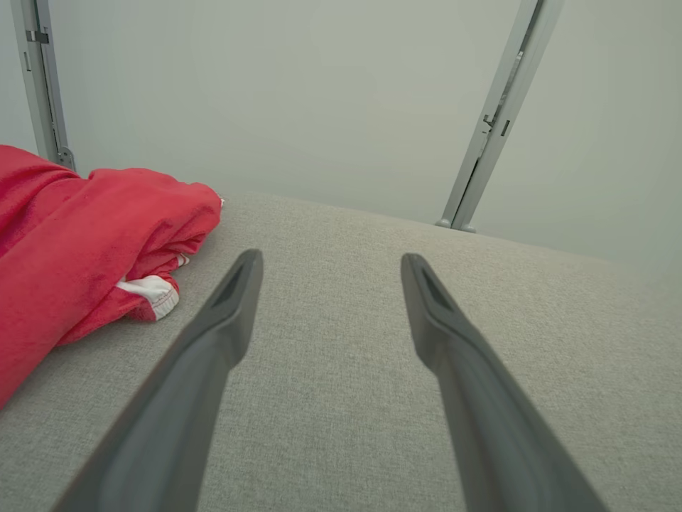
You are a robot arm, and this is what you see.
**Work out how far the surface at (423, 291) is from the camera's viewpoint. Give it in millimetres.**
90 millimetres

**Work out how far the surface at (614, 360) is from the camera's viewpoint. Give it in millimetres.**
329 millimetres

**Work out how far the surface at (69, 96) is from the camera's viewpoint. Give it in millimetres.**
737 millimetres

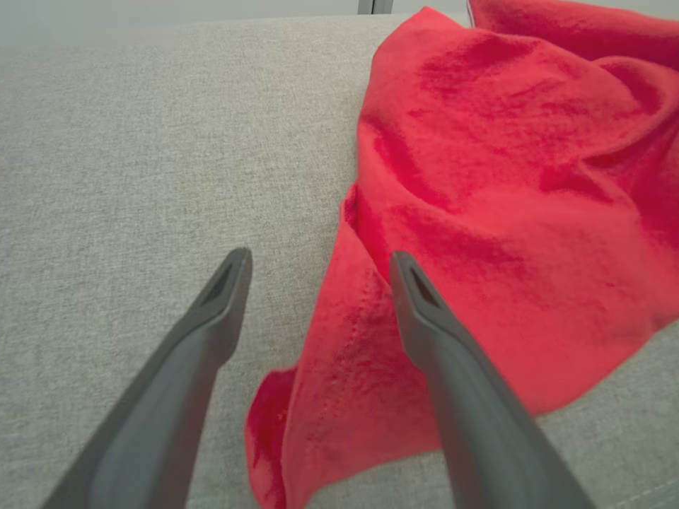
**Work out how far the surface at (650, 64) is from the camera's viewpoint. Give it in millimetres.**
187 millimetres

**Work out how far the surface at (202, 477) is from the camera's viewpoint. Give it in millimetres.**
113 millimetres

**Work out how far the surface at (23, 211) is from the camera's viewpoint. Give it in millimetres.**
156 millimetres

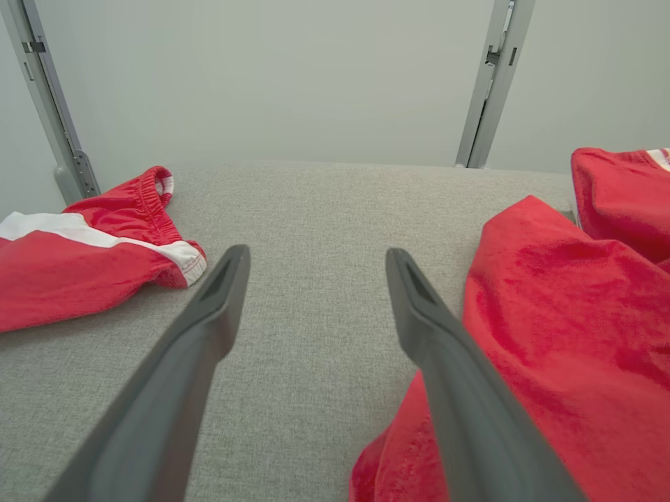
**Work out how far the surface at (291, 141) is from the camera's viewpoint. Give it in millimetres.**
817 millimetres

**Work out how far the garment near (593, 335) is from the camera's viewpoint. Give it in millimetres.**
220 millimetres

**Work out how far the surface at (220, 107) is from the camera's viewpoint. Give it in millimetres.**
764 millimetres

